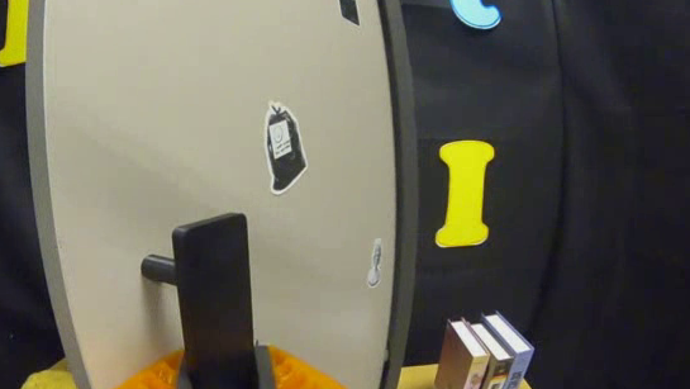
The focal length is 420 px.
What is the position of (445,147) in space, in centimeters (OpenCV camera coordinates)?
(6.9, -3.4, 27.2)

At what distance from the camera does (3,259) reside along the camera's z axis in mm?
717

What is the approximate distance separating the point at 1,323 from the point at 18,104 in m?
0.661

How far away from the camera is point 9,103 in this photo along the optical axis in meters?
0.684

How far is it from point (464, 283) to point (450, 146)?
0.111 metres

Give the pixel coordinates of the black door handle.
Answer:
(214,322)

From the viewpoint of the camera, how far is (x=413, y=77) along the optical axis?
26.2 cm

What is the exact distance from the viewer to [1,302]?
28.53 inches

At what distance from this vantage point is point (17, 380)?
760 millimetres

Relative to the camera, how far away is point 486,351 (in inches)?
6.14

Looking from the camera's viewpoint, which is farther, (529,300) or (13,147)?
(13,147)

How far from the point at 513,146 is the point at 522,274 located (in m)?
0.108

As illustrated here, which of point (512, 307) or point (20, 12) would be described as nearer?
point (512, 307)

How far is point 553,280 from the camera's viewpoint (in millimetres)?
290

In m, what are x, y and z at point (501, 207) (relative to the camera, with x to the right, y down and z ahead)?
(0.116, 0.012, 0.284)

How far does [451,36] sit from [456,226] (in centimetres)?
14.8

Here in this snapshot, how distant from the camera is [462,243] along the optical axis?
283mm
